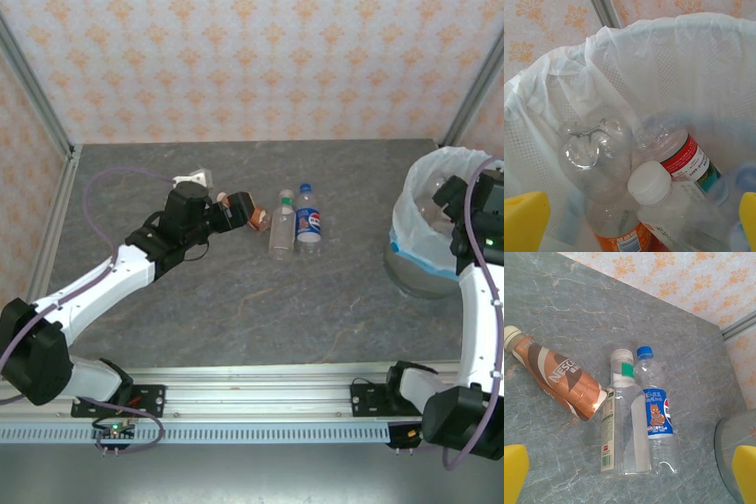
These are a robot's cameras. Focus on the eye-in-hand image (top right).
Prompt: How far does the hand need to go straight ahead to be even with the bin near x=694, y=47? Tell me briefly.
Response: Around 11.4 centimetres to go.

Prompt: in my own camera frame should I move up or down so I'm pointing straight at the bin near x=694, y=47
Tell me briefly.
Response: It's up.

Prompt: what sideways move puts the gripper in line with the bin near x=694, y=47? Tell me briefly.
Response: From here, 4.2 centimetres right.

